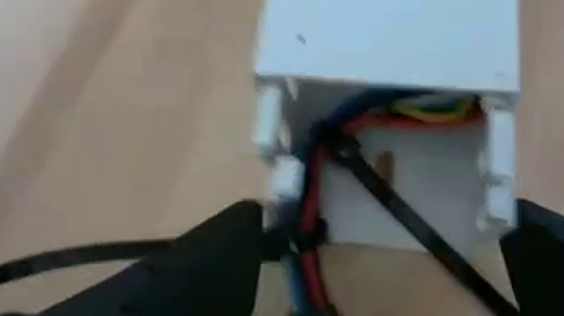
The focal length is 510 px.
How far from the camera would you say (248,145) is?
0.532 feet

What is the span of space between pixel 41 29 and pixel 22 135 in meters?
0.042

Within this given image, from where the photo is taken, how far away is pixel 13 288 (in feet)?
0.504

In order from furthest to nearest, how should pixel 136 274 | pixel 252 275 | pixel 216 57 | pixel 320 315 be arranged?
pixel 216 57
pixel 320 315
pixel 252 275
pixel 136 274

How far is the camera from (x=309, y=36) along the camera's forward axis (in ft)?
0.360

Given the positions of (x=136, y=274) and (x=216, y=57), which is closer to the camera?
(x=136, y=274)

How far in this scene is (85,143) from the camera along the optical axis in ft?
0.560

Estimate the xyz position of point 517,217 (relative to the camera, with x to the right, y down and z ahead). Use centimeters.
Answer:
(4.6, 1.2, 9.6)

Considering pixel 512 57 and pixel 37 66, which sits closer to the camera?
pixel 512 57

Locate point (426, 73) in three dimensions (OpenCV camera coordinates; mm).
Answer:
(30, -18, 104)

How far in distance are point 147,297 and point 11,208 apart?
0.391ft

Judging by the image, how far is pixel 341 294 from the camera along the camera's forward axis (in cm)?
13.9

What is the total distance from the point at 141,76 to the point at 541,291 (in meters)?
0.142

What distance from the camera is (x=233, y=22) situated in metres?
0.179

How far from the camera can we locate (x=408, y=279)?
0.138 metres

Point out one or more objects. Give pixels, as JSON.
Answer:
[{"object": "cables", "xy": [342, 156]}]

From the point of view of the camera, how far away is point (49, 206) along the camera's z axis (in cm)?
16.4

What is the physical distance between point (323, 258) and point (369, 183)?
2.5cm
